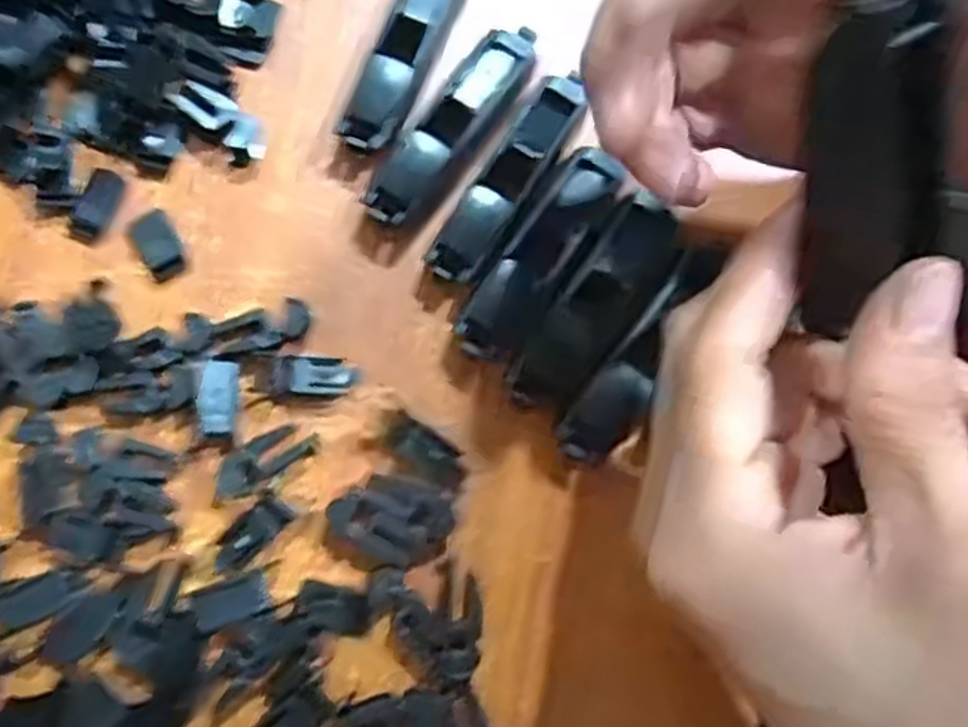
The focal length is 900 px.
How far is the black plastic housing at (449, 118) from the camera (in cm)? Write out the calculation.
Edges: (530, 31), (378, 222)
True size ≈ 7.0 cm
Size in pixels = √((530 - 378)² + (222 - 31)²) = 244 px
Distance = focal length · true size / size in pixels = 900 · 7.0 / 244 = 25.8 cm
